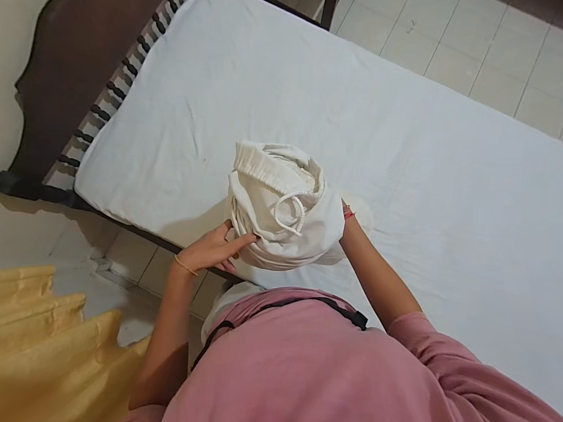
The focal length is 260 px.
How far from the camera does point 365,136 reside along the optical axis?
0.98 meters

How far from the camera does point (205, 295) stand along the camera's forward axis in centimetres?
138.3

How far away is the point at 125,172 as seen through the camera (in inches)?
34.91

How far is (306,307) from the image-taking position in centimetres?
35.9

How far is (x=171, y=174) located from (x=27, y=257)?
64.2 cm

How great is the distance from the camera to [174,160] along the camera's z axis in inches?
35.99

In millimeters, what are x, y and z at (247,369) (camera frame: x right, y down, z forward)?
(-30, 138, 224)

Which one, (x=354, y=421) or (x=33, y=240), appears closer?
(x=354, y=421)

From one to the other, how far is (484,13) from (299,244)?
2078mm

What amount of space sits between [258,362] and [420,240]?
3.051 feet

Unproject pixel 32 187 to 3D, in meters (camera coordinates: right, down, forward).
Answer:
(-0.776, -0.073, 0.799)

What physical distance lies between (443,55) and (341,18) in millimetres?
673

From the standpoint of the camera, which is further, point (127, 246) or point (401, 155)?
point (127, 246)

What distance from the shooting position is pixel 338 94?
962 millimetres

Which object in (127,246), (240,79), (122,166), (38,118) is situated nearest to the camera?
(38,118)

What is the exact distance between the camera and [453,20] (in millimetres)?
1661

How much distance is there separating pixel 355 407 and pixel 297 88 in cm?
99.6

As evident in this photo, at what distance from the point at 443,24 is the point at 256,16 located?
1.29 meters

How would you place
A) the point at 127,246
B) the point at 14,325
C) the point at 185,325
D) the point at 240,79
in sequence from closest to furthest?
the point at 185,325 → the point at 14,325 → the point at 240,79 → the point at 127,246

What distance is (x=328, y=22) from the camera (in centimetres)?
141.7

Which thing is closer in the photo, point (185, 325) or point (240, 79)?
point (185, 325)

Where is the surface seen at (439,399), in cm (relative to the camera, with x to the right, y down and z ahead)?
(12.2, 14.6, 19.8)

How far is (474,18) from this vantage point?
1.58 meters
